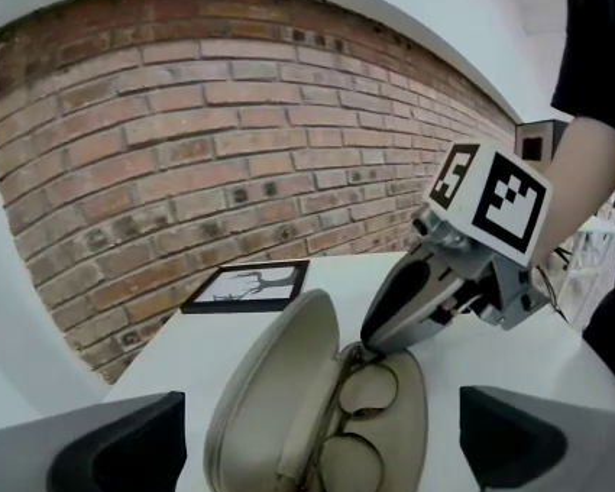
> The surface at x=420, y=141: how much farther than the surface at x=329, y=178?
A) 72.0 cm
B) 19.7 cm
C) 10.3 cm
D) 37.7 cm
B
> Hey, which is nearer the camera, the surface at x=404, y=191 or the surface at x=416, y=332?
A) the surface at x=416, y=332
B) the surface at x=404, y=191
A
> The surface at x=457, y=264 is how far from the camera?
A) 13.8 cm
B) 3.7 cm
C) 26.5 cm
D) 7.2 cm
A
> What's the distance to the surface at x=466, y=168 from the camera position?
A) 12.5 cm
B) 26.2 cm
A
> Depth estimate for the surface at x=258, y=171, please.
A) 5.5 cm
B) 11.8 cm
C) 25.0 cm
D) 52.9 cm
D
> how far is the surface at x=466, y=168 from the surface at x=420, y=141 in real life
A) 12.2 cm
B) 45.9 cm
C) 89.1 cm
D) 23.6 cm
C
